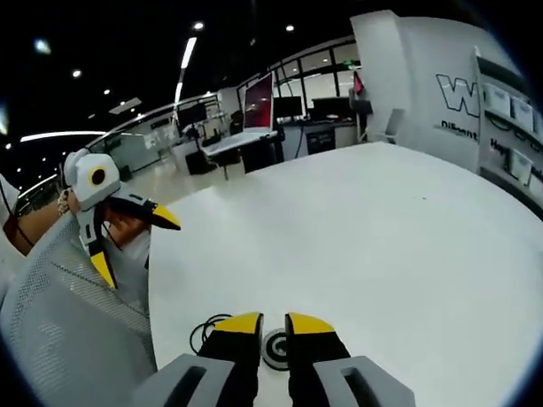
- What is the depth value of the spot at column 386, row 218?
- 30.1 cm
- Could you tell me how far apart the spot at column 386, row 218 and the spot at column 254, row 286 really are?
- 26.2 cm
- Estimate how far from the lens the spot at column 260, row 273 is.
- 23.9 cm
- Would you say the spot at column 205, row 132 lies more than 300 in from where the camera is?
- nope
